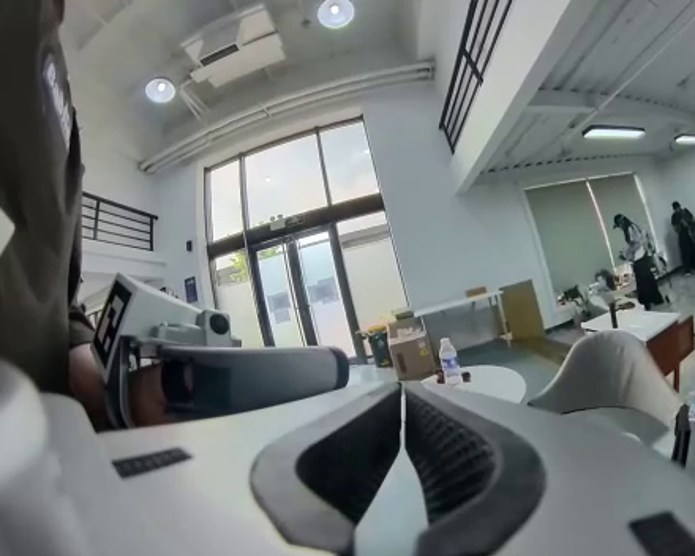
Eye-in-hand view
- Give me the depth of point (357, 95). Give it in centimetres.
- ~381.6 cm
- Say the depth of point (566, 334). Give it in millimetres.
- ~2713 mm
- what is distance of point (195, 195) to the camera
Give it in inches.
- ~175.4 in
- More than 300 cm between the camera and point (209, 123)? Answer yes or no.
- yes
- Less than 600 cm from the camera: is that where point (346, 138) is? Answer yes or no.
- yes
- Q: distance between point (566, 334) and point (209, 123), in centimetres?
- ~759.1 cm
